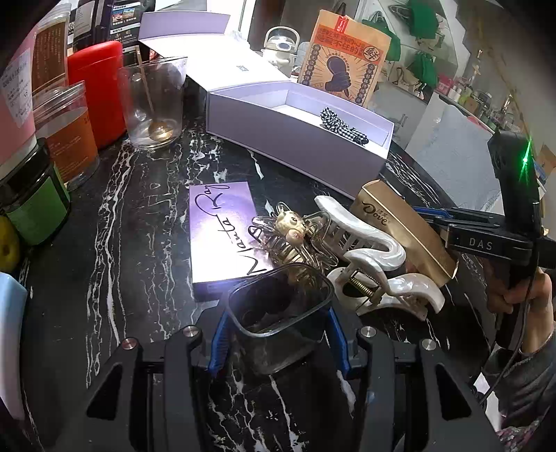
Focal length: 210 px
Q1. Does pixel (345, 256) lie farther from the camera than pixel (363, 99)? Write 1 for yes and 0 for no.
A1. 0

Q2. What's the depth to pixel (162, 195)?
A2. 17.0 cm

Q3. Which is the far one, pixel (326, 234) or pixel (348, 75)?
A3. pixel (348, 75)

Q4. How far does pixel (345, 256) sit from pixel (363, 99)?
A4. 39.5 cm

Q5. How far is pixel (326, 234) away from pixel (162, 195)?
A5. 14.4 cm

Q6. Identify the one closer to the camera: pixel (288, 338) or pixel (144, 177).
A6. pixel (288, 338)

